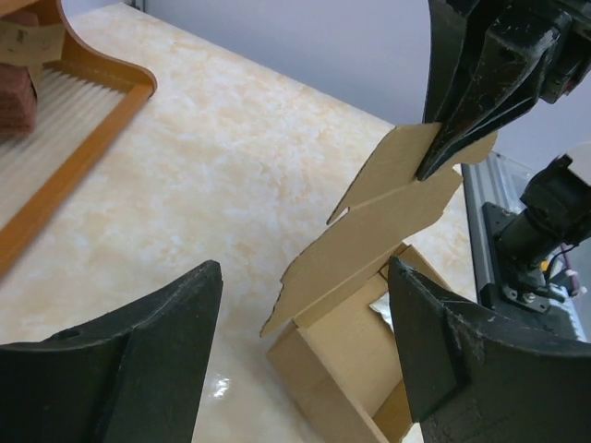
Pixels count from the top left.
Is the gripper currently to the right of the box near [327, 364], so that it must move left?

no

At what distance from the camera does the box near [327, 364] appear? A rough figure will do.

About 24 centimetres from the camera.

